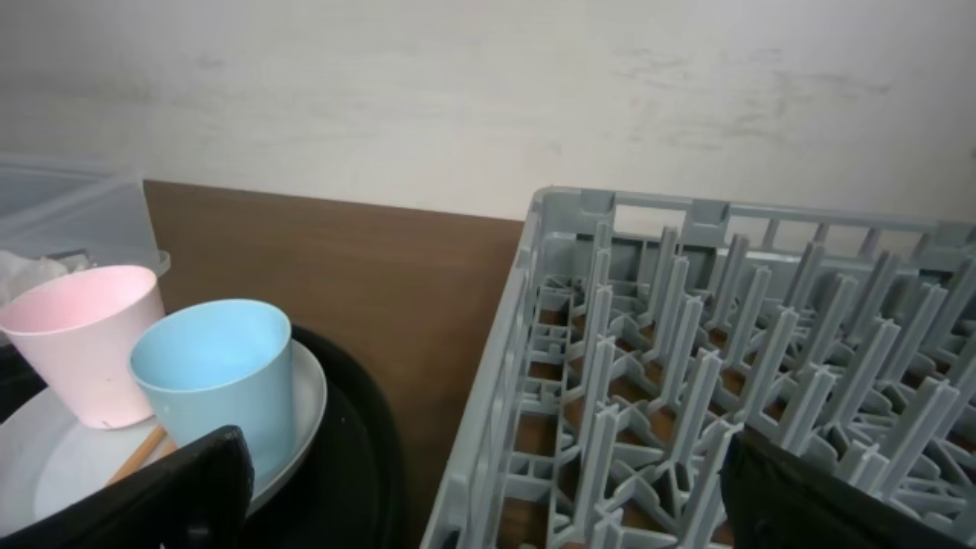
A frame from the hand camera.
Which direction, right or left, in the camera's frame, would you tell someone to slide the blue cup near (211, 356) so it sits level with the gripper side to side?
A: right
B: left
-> A
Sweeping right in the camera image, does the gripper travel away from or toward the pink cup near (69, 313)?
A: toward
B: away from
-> B
